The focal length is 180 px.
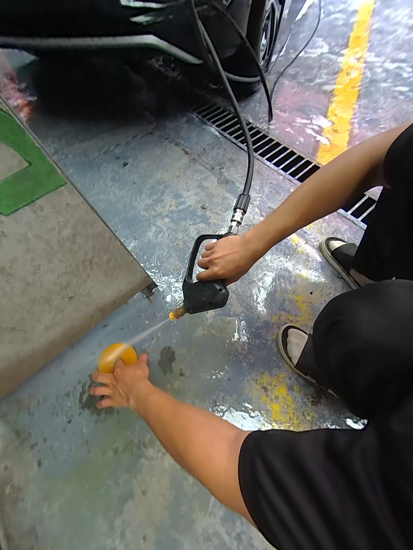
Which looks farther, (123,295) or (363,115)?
(363,115)

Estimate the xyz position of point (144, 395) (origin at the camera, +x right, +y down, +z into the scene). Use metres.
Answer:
(-0.124, 0.240, 0.352)

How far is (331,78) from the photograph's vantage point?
1.20 metres

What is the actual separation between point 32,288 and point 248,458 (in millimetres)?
387

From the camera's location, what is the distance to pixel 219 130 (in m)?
1.03

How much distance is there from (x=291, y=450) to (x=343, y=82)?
6.510ft

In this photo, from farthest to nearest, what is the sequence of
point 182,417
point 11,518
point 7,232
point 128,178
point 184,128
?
point 184,128 > point 128,178 > point 11,518 > point 182,417 > point 7,232

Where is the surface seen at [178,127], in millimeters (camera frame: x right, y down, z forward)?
(-160, -858, 1024)

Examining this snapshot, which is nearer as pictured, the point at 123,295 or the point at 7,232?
the point at 7,232

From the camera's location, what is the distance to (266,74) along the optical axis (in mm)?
1160

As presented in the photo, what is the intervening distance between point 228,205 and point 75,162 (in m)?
0.76

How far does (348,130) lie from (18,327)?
162.2 centimetres

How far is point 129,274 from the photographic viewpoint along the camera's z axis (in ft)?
1.40

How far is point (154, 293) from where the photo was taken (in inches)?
23.68

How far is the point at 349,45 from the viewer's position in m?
1.35

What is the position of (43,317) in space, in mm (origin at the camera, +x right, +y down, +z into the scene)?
(-311, 81, 337)

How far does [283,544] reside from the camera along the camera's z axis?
158 mm

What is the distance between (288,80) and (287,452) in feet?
6.18

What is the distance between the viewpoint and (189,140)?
0.98m

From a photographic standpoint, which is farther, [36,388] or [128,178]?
[128,178]

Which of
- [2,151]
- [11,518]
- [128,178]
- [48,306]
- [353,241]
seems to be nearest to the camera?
[2,151]

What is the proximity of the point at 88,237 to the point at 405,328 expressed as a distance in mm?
413

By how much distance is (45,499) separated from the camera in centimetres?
39.4
